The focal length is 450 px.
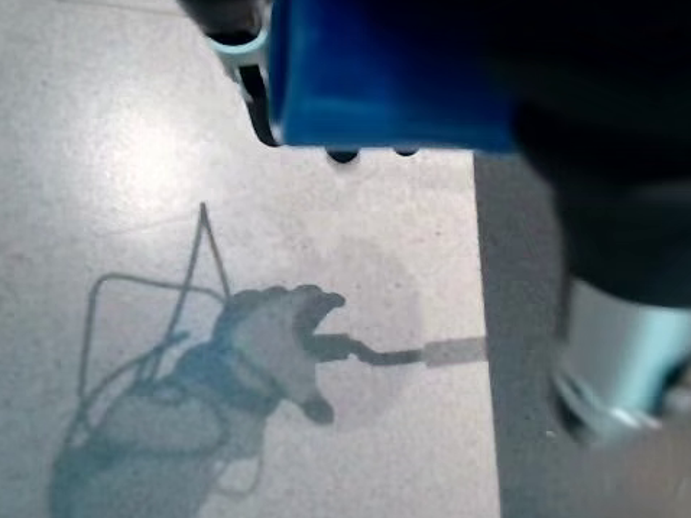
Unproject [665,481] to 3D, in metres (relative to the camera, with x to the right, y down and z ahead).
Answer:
(0.366, 0.254, 0.461)

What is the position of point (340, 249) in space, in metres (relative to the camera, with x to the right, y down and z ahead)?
(-0.004, -0.007, 0.393)

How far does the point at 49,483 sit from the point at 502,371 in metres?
0.367

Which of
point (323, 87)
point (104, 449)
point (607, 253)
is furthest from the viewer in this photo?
point (104, 449)

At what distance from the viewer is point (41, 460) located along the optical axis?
306 mm

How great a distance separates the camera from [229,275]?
0.361m

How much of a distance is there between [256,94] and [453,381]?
331mm

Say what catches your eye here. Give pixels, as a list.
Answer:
- blue handle [385, 44]

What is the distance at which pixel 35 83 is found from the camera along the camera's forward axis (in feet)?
1.137

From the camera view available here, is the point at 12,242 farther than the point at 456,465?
No

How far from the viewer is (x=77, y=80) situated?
355 mm

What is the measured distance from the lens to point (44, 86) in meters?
0.348

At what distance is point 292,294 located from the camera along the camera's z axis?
0.373 meters

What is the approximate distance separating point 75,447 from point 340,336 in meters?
0.197

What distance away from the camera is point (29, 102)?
13.50 inches

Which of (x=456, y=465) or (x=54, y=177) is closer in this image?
(x=54, y=177)

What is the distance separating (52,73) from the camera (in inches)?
13.81
